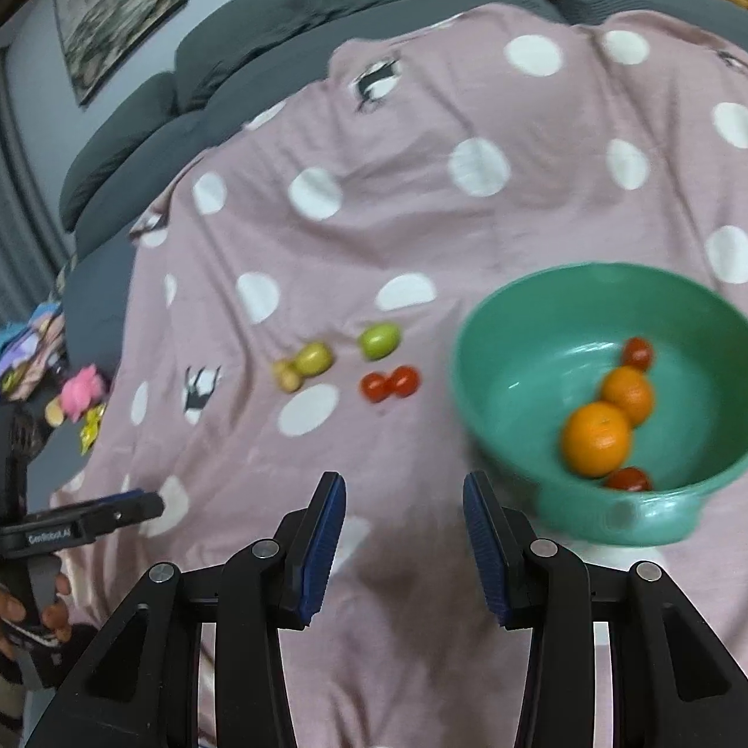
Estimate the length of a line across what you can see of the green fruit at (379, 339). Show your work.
Real size ≈ 4.3 cm
Endpoints: (362, 349), (399, 330)
Size in the image = √((399 - 362)² + (349 - 330)²) = 42 px
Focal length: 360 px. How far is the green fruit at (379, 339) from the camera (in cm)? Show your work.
Distance from the camera = focal length × real size / size in the image = 360 × 4.3 / 42 = 36.9 cm
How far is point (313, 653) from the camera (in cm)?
16.2
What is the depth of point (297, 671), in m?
0.155
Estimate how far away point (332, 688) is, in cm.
14.4
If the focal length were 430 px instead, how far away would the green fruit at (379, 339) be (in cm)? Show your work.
Distance from the camera = focal length × real size / size in the image = 430 × 4.3 / 42 = 44.0 cm
